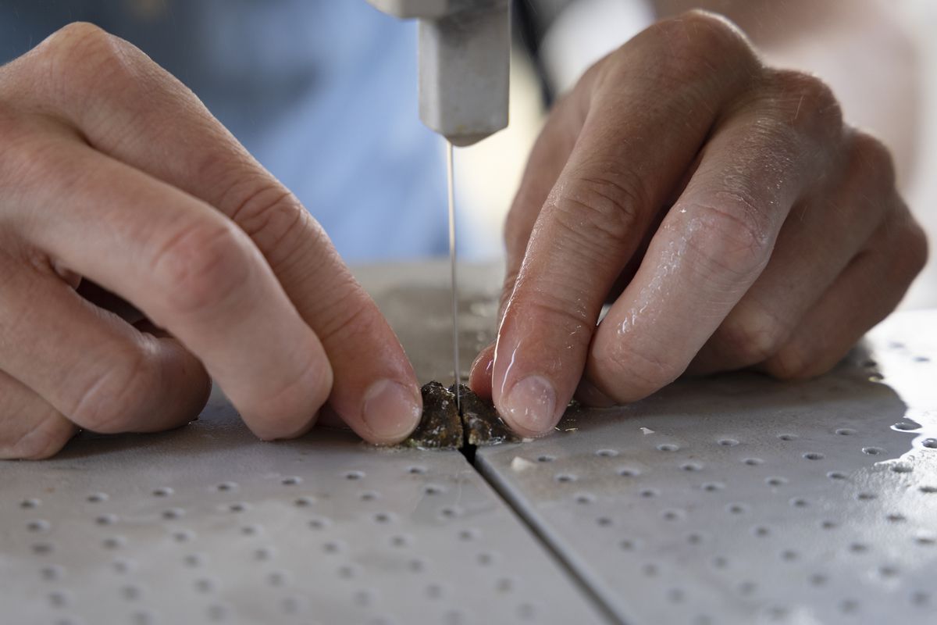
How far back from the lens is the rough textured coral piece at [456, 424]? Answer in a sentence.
In this image, the depth of the rough textured coral piece at [456, 424] is roughly 286 millimeters.
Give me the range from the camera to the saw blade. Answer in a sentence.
From the lens, the saw blade is about 294 millimeters away.
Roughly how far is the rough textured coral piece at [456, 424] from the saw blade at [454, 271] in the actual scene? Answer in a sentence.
The straight-line distance between the rough textured coral piece at [456, 424] and the saw blade at [454, 271] is 34 millimeters.
